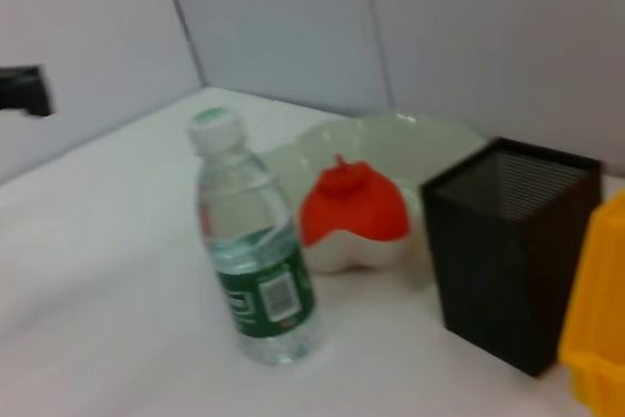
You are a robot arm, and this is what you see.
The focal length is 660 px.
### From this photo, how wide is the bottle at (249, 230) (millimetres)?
56 mm.

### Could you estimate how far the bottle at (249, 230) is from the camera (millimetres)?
407 mm.

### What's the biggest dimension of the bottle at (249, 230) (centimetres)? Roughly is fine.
18 cm.

